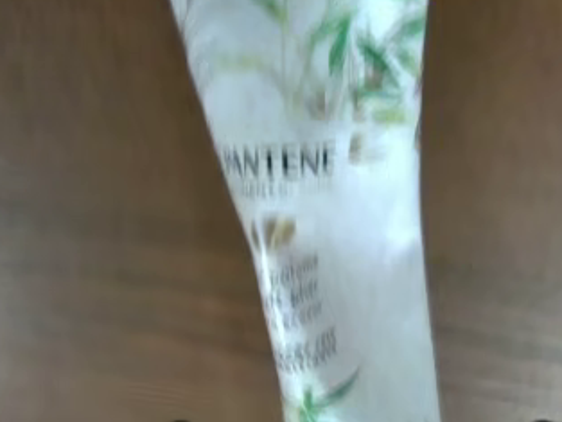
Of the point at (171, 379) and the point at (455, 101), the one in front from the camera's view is the point at (455, 101).
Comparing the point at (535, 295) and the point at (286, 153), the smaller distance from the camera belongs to the point at (286, 153).
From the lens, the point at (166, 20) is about 17 cm away.
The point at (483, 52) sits 16 cm from the camera.
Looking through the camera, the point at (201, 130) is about 18 cm away.
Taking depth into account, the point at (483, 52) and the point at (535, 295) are 8 cm apart.
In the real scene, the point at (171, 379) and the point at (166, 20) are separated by 12 cm, point to point.
